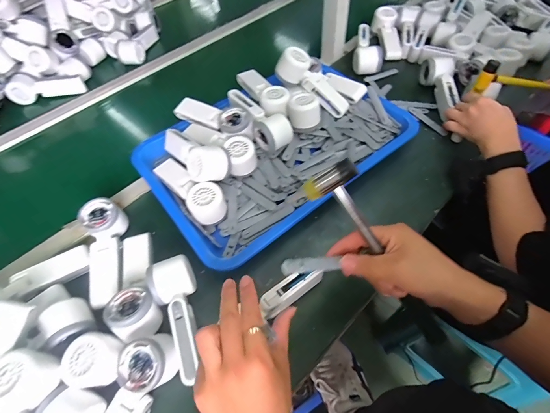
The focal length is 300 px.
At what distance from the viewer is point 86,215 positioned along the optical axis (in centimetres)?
47.9

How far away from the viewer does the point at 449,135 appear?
589 millimetres

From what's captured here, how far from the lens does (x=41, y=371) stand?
337mm

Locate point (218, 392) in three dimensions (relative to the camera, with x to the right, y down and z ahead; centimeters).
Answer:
(-5.0, 16.3, 26.5)

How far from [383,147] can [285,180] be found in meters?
0.19

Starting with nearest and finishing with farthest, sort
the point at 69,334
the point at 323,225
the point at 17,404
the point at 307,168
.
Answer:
the point at 17,404
the point at 69,334
the point at 323,225
the point at 307,168

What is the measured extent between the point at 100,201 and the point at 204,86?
4.552 ft

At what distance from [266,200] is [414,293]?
266 mm

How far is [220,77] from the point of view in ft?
5.50

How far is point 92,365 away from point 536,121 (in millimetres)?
1472

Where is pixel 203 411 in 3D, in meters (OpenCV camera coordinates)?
(-0.065, 0.186, 0.275)

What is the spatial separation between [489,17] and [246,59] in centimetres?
113.8

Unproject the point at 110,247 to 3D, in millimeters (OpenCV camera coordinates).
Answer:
(-254, 63, 466)

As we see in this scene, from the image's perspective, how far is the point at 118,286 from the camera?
43.4cm

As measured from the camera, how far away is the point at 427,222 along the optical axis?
50.8 cm

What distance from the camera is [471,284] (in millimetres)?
316

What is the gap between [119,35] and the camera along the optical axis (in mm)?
874

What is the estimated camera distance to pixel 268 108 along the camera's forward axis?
0.57 m

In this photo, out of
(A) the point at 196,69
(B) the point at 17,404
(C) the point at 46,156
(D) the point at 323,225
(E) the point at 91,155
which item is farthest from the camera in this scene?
(A) the point at 196,69

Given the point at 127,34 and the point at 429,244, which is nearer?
the point at 429,244

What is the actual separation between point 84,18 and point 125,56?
0.616ft

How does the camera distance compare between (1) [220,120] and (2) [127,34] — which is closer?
(1) [220,120]

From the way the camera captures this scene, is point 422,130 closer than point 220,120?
No
